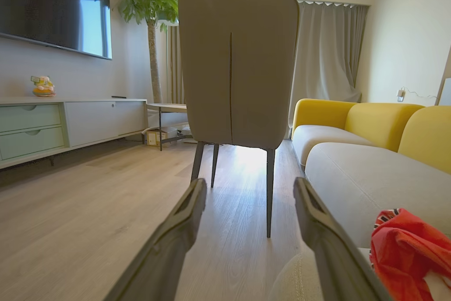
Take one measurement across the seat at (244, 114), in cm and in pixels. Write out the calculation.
Actual size ≈ 38.1 cm
Opposite edges: (188, 114), (287, 114)
Size in the image = 287 − 188 = 99 px
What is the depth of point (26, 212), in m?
0.986
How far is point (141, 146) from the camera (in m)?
2.376
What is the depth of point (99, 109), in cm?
171.9
